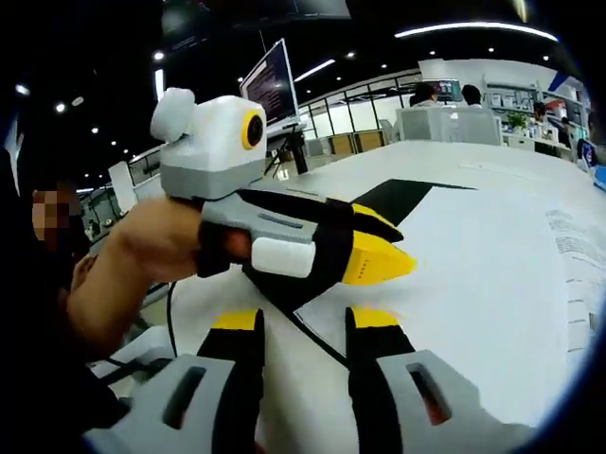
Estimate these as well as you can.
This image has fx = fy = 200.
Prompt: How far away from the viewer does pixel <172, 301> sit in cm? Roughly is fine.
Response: 18cm

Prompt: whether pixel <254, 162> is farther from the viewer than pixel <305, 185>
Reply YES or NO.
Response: NO

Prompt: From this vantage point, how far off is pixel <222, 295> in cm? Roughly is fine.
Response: 17cm

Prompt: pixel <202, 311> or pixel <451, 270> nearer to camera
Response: pixel <451, 270>

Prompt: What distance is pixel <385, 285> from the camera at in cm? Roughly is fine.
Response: 13cm

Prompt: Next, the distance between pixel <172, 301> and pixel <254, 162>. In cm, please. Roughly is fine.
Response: 18cm

